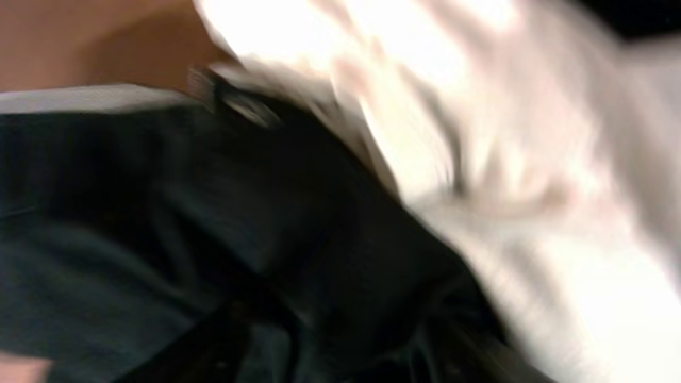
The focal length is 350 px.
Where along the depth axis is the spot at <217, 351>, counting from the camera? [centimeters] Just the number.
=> 7.4
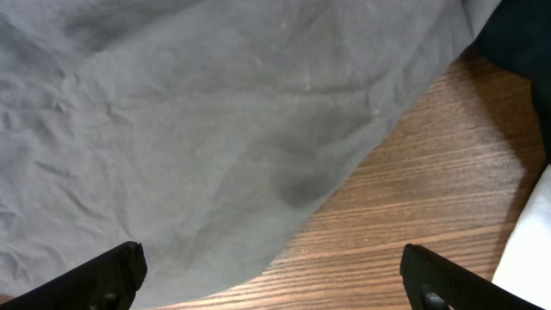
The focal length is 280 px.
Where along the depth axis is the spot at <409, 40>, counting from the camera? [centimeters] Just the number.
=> 13.6
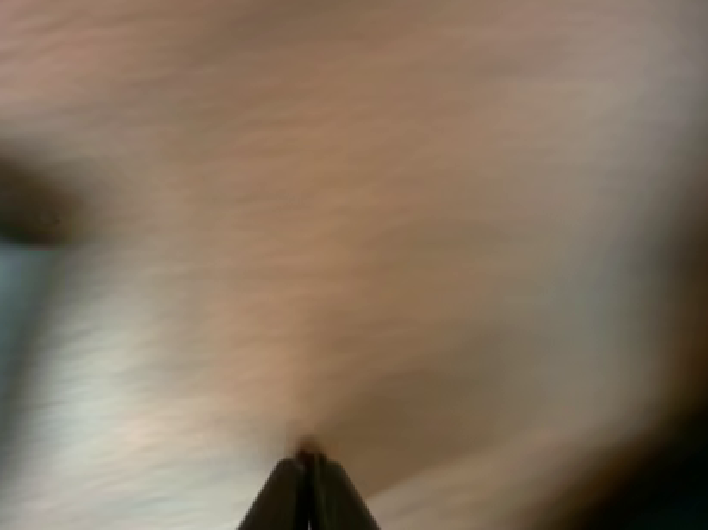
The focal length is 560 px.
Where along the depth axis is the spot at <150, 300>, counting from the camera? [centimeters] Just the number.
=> 8.9
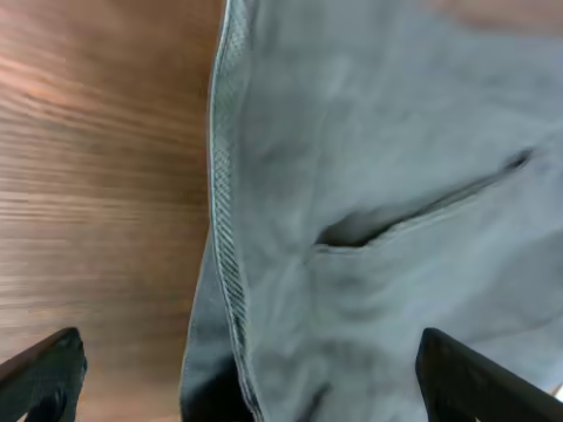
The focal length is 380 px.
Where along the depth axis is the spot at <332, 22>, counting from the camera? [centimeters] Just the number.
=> 14.9
